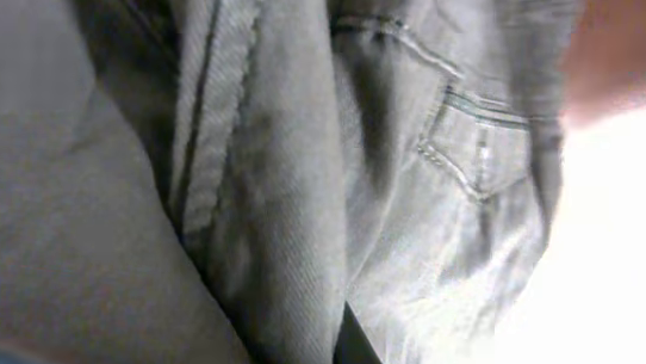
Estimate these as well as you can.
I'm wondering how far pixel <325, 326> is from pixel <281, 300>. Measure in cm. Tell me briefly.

The straight-line distance between pixel <281, 300> and pixel <325, 326> is 1 cm.

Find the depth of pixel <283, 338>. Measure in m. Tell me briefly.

The depth of pixel <283, 338> is 0.07 m.

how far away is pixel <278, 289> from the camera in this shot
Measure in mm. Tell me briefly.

The camera is separated from pixel <278, 289> by 71 mm.

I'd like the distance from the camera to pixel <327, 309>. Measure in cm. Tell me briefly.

Relative to the camera, pixel <327, 309> sits at a depth of 7 cm.

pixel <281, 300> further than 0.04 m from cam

yes

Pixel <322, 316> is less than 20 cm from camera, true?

yes

